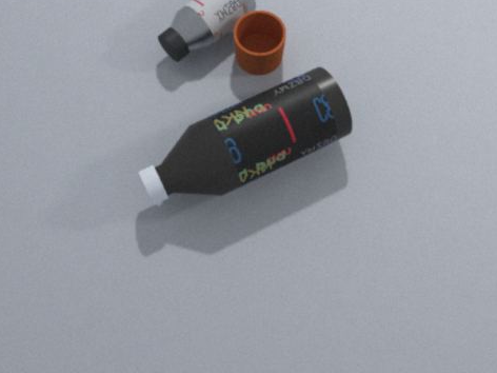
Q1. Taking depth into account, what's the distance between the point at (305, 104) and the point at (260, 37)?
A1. 4.8 inches

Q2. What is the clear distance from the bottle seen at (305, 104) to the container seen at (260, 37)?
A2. 1.2 inches

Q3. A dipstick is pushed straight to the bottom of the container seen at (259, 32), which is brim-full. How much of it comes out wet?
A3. 1.3 inches

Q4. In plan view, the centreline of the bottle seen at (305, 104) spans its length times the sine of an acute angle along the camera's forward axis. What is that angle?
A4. 27 deg

